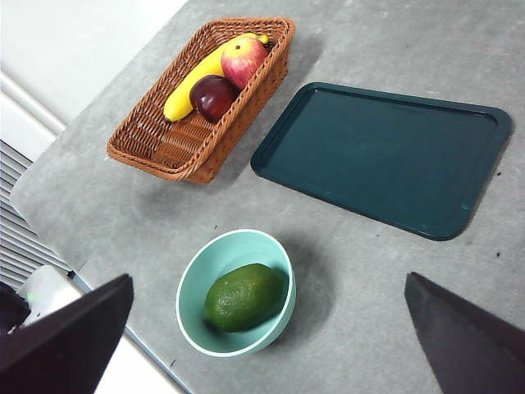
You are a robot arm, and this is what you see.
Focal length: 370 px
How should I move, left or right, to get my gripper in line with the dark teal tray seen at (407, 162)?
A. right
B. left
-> A. right
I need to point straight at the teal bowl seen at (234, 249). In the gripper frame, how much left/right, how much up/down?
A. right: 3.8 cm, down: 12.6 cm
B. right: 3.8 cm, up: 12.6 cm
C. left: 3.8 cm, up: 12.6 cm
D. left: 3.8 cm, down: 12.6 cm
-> D. left: 3.8 cm, down: 12.6 cm
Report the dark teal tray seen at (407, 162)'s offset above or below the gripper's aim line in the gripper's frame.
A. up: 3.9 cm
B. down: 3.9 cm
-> B. down: 3.9 cm
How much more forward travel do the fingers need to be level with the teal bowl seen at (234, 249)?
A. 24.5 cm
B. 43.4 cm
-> A. 24.5 cm
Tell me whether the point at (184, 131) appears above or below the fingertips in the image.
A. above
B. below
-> A. above
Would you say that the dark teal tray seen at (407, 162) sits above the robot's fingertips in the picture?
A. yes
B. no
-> A. yes
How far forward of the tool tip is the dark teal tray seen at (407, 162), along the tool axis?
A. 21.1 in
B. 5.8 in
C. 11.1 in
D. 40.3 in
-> C. 11.1 in
